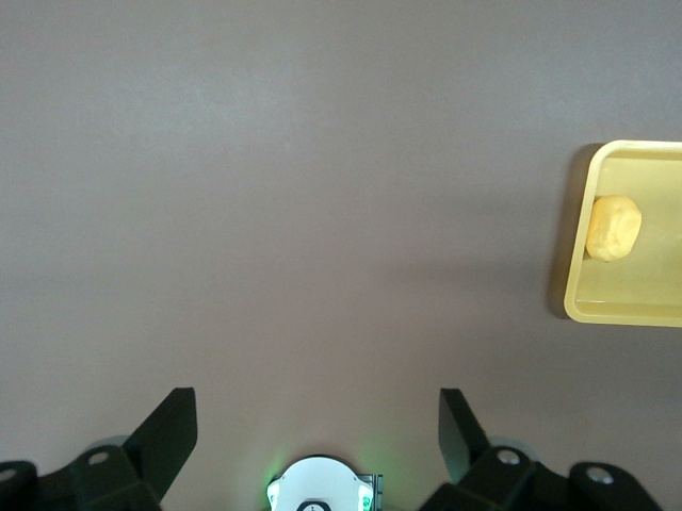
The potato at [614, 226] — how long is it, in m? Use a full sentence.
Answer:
Measured end to end, the potato at [614, 226] is approximately 0.091 m.
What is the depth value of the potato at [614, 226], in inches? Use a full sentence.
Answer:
Seen from the camera, the potato at [614, 226] lies at a depth of 22.0 in.
